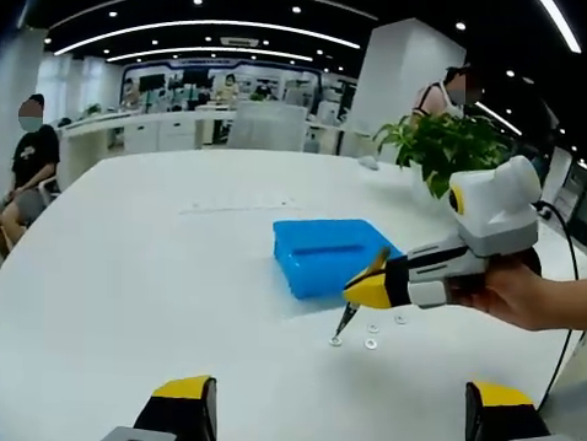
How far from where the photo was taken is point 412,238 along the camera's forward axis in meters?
0.53

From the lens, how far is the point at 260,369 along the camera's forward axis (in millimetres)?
230

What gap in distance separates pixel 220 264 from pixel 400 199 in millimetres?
607

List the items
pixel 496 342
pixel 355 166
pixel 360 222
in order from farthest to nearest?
pixel 355 166 → pixel 360 222 → pixel 496 342

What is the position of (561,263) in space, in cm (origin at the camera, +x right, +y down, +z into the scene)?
(98.8, 12.4, 56.7)

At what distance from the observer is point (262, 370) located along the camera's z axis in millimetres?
230

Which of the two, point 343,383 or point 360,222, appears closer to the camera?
point 343,383

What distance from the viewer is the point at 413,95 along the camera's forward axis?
243.0 centimetres

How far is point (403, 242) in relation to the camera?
1.661 ft

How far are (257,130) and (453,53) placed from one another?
2712 mm

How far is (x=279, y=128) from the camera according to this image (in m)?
1.47

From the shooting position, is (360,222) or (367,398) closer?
(367,398)

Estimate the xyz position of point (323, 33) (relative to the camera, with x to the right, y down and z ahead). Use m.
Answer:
(0.345, -3.447, 3.852)

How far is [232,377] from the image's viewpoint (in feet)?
0.71

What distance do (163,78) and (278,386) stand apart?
504.9 cm

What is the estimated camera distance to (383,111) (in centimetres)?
264.6

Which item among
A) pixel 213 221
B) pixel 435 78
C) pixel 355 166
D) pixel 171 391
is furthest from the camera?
pixel 435 78

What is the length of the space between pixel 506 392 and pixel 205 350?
0.873 feet

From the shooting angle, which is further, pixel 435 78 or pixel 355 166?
pixel 435 78

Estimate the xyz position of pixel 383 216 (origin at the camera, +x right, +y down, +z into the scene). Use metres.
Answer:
(0.222, -0.011, 0.614)

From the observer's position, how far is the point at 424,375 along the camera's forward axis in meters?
0.23

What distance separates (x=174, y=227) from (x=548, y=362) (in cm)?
70.2

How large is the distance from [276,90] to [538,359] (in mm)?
5867
